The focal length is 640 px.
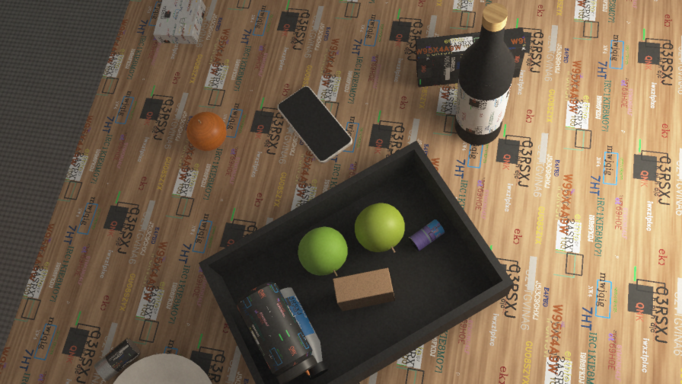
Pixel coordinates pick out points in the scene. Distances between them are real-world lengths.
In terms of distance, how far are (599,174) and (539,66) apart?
0.702ft

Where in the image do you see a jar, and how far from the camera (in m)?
(276, 332), 0.866 m

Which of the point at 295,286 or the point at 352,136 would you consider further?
the point at 352,136

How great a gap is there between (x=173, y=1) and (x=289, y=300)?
62.6cm

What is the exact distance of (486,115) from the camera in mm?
960

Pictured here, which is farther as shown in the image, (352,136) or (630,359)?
(352,136)

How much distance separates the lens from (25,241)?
2.077 metres

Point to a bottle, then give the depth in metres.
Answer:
[485, 81], 0.878 metres

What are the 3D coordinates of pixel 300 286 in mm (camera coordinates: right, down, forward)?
(-64, 148, 1006)

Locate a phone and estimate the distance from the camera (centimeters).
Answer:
(314, 124), 110.0 centimeters

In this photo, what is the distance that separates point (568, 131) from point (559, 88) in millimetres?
81

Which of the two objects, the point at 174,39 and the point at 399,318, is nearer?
the point at 399,318

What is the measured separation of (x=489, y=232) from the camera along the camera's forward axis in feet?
3.289

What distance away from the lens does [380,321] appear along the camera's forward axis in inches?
38.24

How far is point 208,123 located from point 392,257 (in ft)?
1.226

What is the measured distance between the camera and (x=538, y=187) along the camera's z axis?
3.342ft

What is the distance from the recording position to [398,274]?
0.993 meters

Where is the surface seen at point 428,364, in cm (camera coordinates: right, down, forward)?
(12.9, 25.3, 94.2)

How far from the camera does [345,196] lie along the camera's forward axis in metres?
1.008

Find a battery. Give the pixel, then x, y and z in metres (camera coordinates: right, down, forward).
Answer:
[426, 235], at (0.131, 0.066, 0.984)

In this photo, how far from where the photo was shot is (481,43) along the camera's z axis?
0.840 meters
